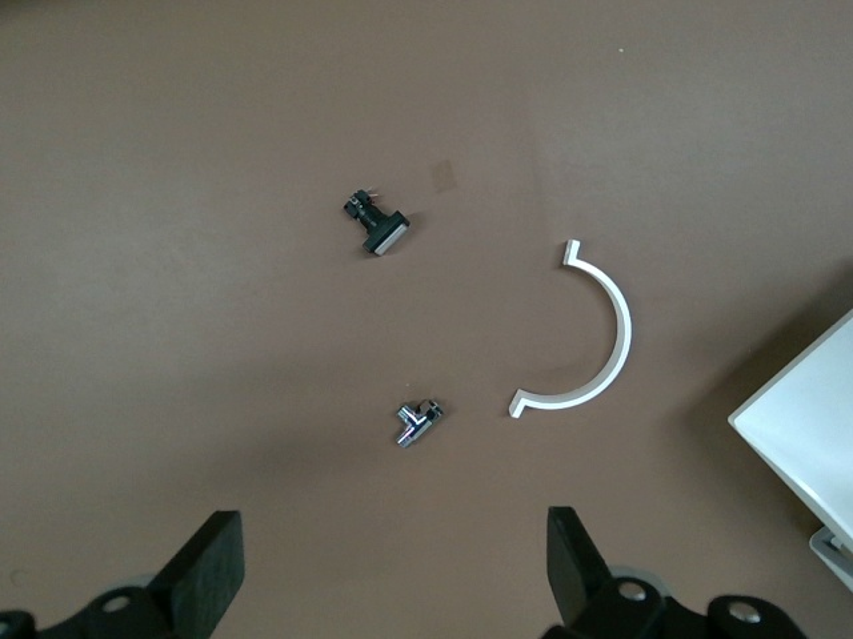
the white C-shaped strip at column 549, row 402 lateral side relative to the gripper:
Right
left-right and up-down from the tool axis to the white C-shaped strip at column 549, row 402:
0.14 m to the right, 0.05 m down
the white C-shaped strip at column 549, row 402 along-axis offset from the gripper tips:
0.38 m
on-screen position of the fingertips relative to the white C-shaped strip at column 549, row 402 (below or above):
Below
